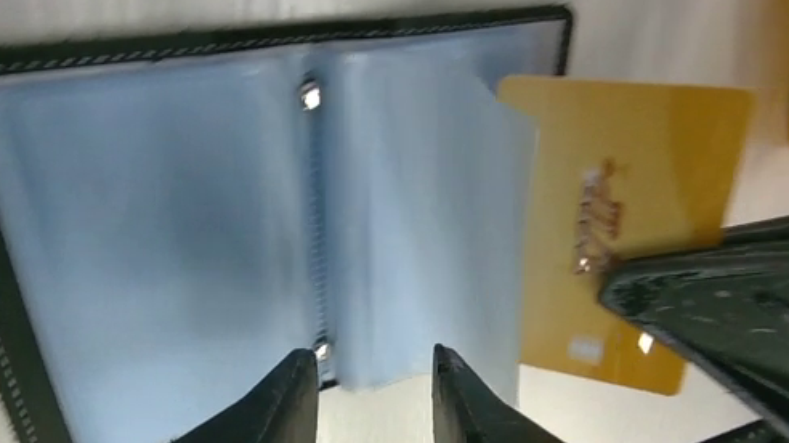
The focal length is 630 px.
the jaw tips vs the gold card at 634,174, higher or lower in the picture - lower
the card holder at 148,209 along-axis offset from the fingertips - 0.017 m
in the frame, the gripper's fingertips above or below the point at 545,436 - above
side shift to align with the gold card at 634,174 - 0.060 m to the right
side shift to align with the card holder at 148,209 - 0.049 m to the left
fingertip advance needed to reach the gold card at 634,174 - 0.032 m
